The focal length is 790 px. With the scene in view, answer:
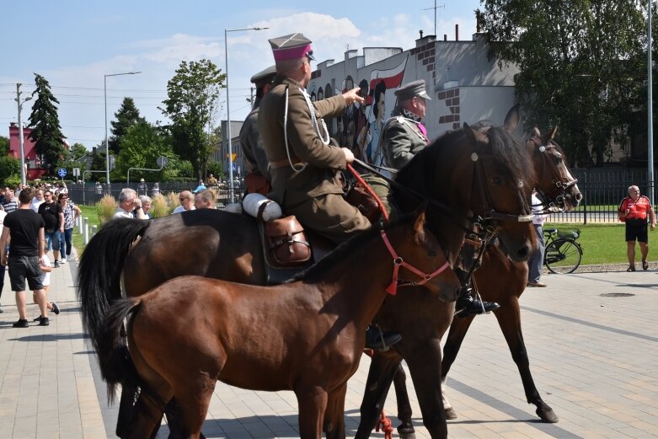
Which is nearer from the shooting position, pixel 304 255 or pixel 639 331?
pixel 304 255

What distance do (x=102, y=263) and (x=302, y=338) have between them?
1.80 meters

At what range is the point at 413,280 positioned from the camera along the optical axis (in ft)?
15.0

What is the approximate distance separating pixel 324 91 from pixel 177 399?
1990 inches

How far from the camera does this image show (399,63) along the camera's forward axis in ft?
142

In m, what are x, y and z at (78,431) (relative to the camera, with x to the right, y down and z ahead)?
(-2.13, 1.80, 6.75)

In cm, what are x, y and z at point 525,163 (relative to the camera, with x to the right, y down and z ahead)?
(137, -39, 555)

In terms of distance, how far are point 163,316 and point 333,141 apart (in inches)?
87.5

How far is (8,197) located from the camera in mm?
26406

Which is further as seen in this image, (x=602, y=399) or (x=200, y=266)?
(x=602, y=399)

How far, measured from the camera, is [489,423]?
6758 millimetres

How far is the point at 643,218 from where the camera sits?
1805 cm

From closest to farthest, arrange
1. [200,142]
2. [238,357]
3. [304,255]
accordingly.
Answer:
[238,357], [304,255], [200,142]

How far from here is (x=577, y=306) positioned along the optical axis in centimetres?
1323

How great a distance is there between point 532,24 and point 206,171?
38.9 metres

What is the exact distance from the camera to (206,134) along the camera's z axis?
201ft

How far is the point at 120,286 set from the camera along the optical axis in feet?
17.6

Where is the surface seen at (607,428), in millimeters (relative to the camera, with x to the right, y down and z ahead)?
(2270, 1706, 6488)

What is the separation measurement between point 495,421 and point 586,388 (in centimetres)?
156

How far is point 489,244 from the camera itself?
6336 mm

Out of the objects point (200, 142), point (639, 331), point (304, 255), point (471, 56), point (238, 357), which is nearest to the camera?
point (238, 357)

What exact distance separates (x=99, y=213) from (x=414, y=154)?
992 inches
